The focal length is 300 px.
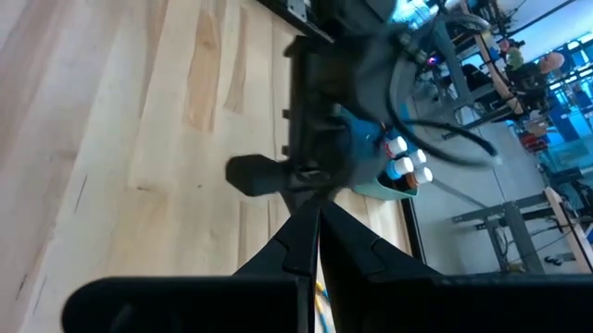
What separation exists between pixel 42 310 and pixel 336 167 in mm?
264

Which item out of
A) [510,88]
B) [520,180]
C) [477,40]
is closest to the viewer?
[510,88]

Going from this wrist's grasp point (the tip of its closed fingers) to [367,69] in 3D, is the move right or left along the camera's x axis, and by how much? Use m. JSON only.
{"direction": "right", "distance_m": 0.043}

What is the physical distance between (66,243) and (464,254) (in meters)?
3.224

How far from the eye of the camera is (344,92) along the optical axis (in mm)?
242

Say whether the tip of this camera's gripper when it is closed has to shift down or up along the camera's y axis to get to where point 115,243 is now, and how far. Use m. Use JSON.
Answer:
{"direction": "down", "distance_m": 0.053}

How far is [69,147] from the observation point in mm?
277

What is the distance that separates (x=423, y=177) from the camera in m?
0.556

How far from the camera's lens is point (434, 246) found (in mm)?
2510

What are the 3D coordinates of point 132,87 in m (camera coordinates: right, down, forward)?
(-0.185, -0.089, 0.341)

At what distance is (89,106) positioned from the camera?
0.302 meters

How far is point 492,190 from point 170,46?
4726mm

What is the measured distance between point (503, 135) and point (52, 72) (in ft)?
18.836

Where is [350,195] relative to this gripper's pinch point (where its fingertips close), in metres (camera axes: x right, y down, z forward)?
(0.089, 0.035, 0.436)

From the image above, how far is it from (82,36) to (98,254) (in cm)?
23.5

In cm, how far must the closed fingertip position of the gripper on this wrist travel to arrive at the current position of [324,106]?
19.3

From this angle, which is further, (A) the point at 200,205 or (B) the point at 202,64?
(B) the point at 202,64

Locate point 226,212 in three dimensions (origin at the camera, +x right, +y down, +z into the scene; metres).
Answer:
(-0.083, 0.056, 0.364)

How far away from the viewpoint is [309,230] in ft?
0.260

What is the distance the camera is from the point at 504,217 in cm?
289.9

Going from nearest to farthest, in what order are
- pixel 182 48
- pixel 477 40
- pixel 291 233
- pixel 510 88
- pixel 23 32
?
pixel 291 233 → pixel 23 32 → pixel 182 48 → pixel 510 88 → pixel 477 40

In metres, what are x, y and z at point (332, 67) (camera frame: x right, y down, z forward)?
(0.031, -0.081, 0.251)

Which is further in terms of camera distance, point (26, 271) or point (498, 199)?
point (498, 199)

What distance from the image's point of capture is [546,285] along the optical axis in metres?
0.035

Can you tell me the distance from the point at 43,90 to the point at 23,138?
0.053 metres

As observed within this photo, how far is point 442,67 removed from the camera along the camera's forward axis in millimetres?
3509

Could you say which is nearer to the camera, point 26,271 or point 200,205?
point 26,271
